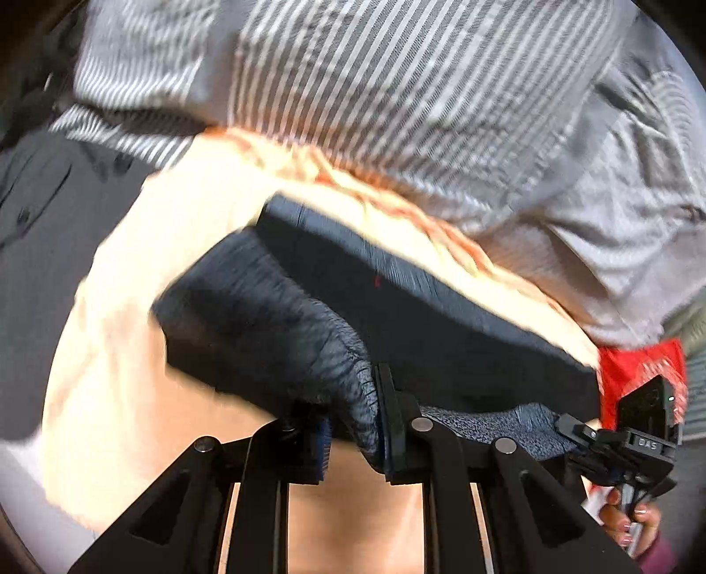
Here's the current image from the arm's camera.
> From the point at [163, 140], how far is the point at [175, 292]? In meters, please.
0.269 m
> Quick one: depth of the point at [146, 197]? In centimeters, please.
20.4 cm
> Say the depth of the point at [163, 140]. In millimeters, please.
237 mm
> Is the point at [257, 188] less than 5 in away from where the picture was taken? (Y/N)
N
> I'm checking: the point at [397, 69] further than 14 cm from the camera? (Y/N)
Y
